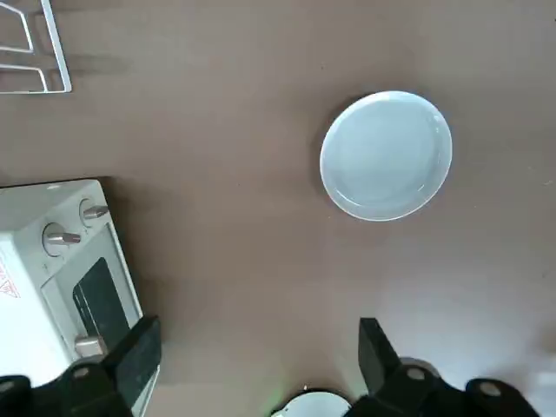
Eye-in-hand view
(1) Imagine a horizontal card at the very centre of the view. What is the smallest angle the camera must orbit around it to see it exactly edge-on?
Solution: ~68 deg
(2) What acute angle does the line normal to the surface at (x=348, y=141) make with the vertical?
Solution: ~4 deg
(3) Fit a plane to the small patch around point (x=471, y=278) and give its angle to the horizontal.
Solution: ~0 deg
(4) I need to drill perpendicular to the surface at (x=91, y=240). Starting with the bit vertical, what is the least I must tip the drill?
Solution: ~89 deg
